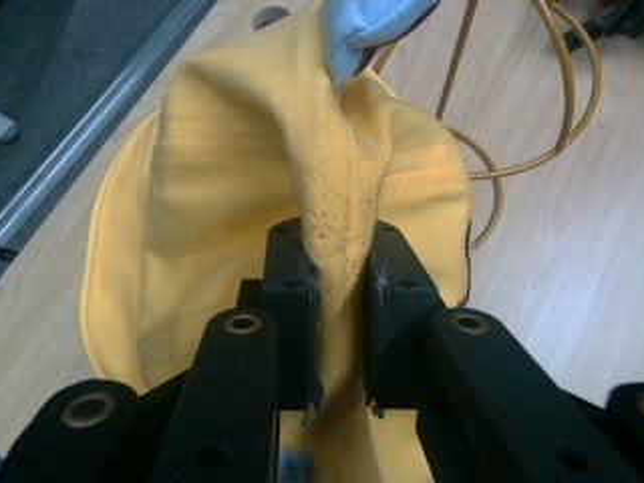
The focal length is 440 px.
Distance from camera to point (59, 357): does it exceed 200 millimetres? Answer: yes
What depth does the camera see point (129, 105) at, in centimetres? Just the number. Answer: 129.3
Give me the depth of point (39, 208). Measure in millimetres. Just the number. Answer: 1180
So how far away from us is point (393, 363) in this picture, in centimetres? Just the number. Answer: 8.2
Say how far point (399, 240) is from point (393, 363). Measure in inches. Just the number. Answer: 1.2
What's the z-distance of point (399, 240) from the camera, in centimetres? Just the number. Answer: 10.1
